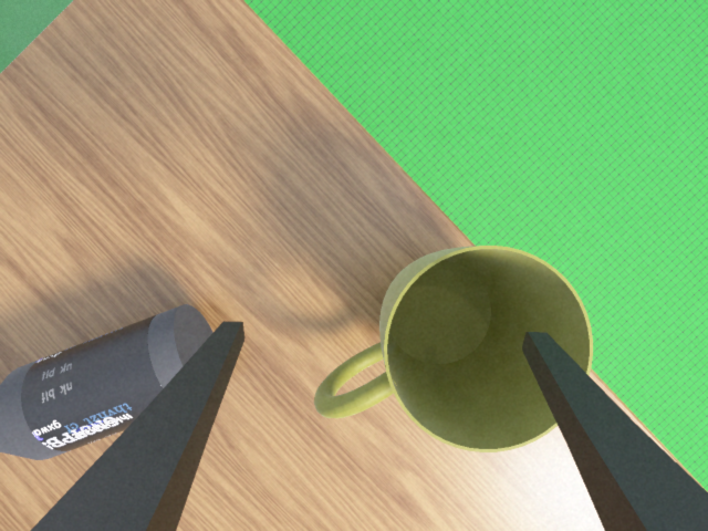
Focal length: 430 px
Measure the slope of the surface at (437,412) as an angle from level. 89°.
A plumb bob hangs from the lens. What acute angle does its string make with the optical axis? 2°.
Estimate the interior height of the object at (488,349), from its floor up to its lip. 0.103 m.
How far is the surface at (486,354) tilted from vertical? 9°.
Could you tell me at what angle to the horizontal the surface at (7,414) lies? 14°.
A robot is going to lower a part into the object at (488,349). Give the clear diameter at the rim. 0.081 m.
